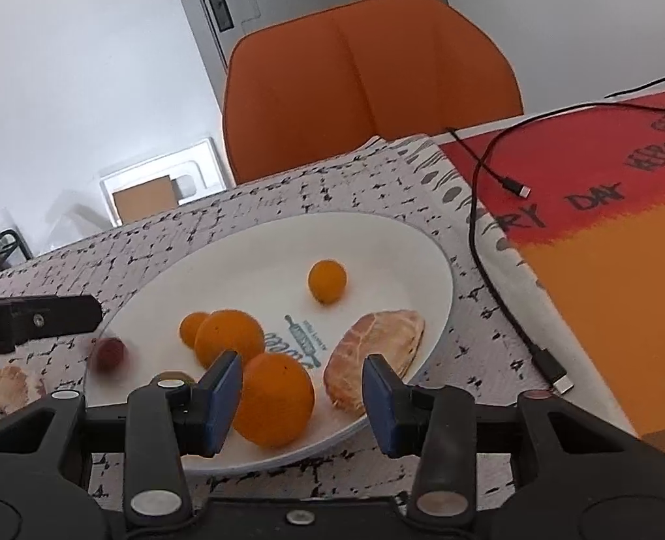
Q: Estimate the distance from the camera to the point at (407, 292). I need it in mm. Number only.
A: 265
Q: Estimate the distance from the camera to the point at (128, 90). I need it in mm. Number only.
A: 1553
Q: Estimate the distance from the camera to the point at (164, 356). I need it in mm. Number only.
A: 282
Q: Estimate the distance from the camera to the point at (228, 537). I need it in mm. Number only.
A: 52
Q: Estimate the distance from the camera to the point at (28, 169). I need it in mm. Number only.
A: 1636
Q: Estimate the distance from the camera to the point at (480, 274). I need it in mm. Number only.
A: 284
